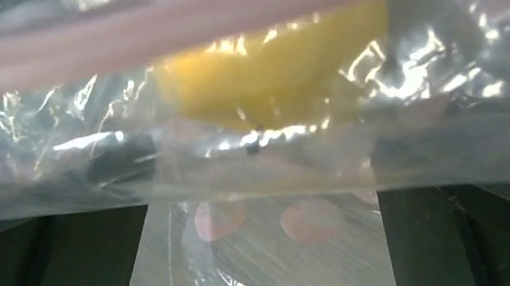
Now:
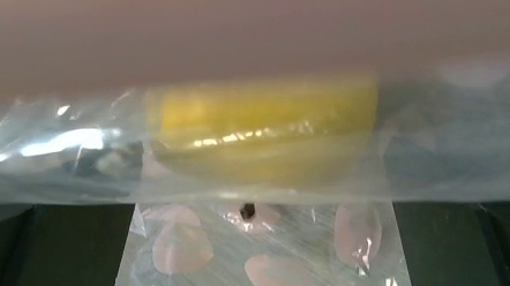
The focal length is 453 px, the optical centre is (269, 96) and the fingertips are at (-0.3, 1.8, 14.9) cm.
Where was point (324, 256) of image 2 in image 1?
[358, 197]
